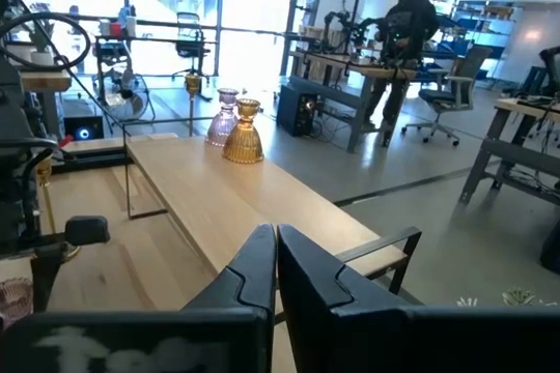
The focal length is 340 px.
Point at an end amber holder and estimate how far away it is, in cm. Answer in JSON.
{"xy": [244, 149], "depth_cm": 52.9}
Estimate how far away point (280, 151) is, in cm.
334.6
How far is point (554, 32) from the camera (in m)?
4.206
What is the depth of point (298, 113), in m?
3.599
